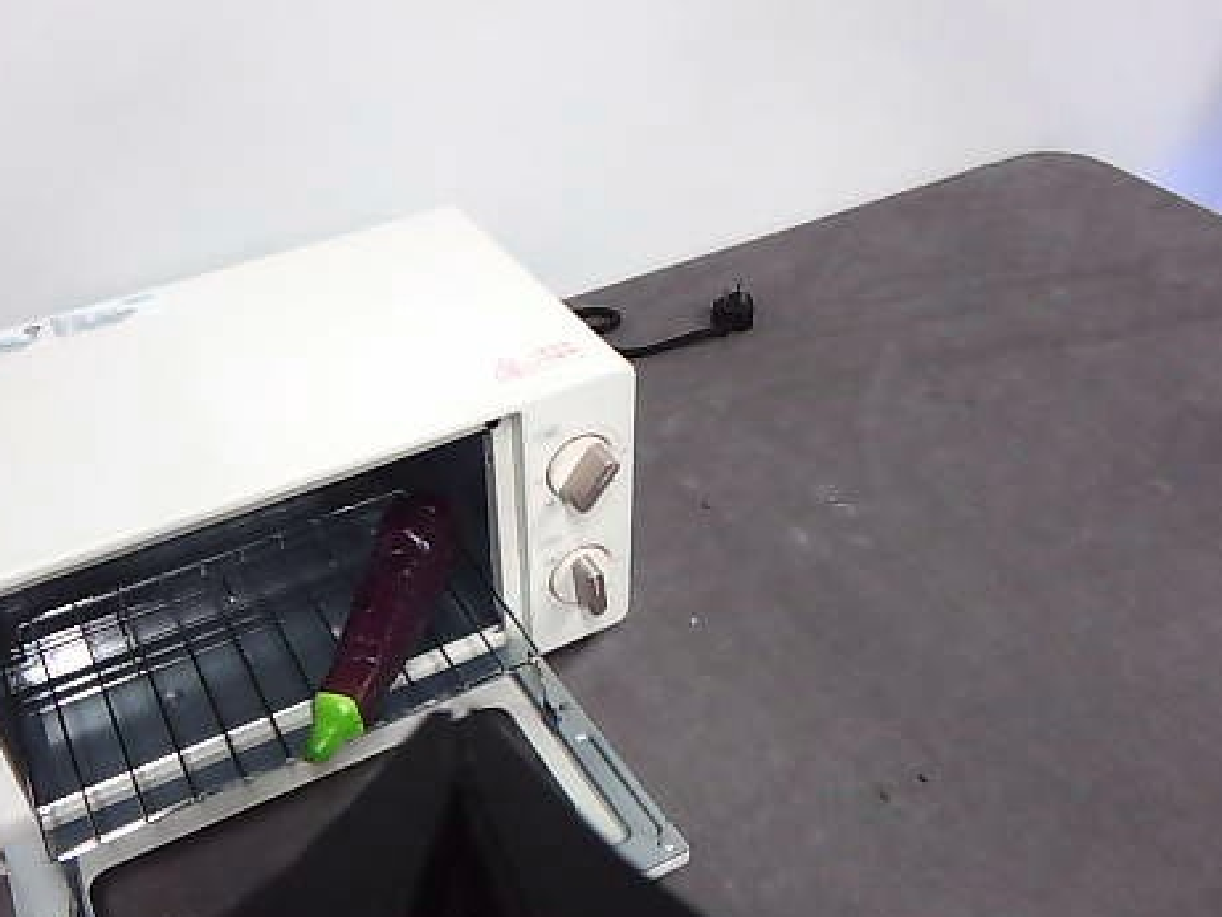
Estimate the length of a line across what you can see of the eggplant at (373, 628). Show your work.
Real size ≈ 3.4 cm
Endpoints: (349, 619), (413, 643)
Apparent size = √((413 - 349)² + (643 - 619)²) = 68 px
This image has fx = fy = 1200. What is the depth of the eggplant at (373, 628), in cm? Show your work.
Depth = focal length × real size / apparent size = 1200 × 3.4 / 68 = 60.0 cm
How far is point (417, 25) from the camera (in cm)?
83.3
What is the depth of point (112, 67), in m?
0.767
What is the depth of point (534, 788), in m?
0.108
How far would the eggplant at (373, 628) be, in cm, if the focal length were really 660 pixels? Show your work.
Depth = focal length × real size / apparent size = 660 × 3.4 / 68 = 33.0 cm
